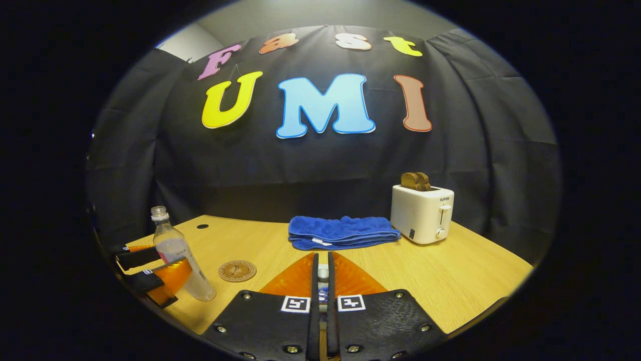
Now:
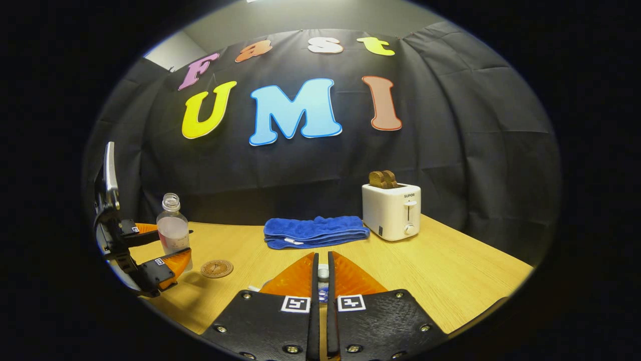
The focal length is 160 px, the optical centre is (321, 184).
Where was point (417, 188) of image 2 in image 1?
[451, 192]
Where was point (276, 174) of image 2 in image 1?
[304, 170]
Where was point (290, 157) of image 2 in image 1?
[320, 152]
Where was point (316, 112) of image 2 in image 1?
[348, 107]
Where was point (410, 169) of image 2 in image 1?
[438, 172]
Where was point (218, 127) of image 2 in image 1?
[242, 117]
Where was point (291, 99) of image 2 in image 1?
[322, 92]
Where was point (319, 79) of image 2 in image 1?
[350, 75]
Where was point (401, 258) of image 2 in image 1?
[433, 263]
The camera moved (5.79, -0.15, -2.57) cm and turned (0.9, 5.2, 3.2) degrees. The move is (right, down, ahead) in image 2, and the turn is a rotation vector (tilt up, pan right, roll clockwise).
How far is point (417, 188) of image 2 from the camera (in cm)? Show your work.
In image 1: (451, 192)
Lens distortion: too large to triangulate
Estimated depth: about 38.9 cm
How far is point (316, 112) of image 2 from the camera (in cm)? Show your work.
In image 1: (348, 107)
Lens distortion: too large to triangulate
Estimated depth: about 59.8 cm
